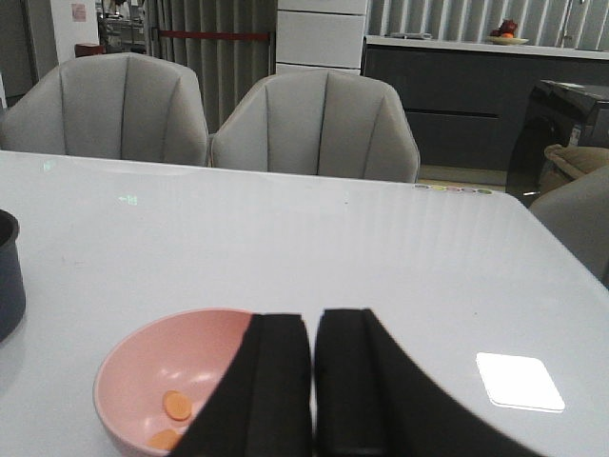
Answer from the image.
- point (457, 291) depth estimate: 0.53 metres
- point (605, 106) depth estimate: 1.52 metres
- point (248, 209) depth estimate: 0.71 metres
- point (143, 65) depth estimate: 1.17 metres
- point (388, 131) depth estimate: 1.05 metres
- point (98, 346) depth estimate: 0.40 metres
